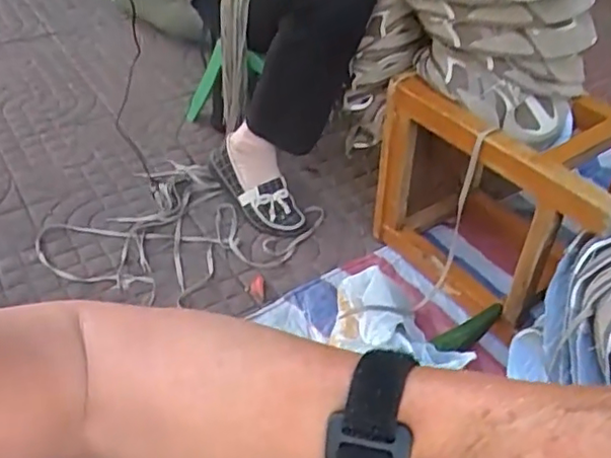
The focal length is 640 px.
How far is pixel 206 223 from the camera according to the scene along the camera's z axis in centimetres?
115.2

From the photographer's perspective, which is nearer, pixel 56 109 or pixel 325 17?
pixel 325 17

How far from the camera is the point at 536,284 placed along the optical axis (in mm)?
847

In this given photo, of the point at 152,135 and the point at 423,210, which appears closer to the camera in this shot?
the point at 423,210

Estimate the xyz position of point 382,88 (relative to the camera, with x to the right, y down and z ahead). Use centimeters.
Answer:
(11.8, -21.5, 96.8)

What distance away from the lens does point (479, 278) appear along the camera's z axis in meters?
1.016

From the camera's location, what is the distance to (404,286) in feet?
3.418

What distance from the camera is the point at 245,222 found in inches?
44.94

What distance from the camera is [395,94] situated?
90.7 cm

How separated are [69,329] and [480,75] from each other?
68.8 centimetres

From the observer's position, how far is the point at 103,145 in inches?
50.87

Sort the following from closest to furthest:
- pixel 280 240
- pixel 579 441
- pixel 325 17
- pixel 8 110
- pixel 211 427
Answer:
pixel 579 441 → pixel 211 427 → pixel 325 17 → pixel 280 240 → pixel 8 110

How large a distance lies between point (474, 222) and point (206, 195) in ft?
1.638

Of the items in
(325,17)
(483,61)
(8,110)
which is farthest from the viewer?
(8,110)

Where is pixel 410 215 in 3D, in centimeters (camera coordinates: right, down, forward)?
(18.6, -2.4, 111.3)

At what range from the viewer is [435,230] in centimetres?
112.7

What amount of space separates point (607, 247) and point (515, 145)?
6.78 inches

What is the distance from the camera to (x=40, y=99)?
4.720 ft

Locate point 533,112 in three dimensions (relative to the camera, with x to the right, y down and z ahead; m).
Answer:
(0.310, -0.158, 0.849)

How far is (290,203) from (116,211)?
32.4cm

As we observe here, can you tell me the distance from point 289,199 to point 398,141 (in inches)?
10.47

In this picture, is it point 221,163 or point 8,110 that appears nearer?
point 221,163

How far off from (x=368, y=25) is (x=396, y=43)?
48 millimetres
